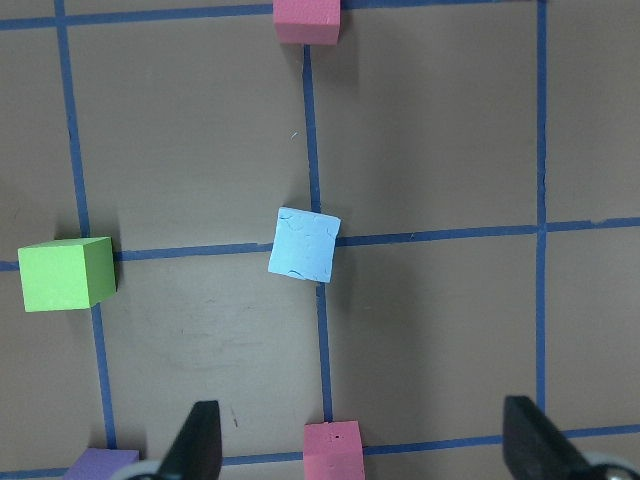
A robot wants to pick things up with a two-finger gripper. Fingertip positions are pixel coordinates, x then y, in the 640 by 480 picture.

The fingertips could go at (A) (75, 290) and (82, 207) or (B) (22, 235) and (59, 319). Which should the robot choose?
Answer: B

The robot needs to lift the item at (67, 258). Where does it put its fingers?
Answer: [[61, 232], [74, 312]]

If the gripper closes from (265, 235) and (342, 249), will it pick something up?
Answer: Yes

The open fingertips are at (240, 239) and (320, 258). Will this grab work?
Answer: No

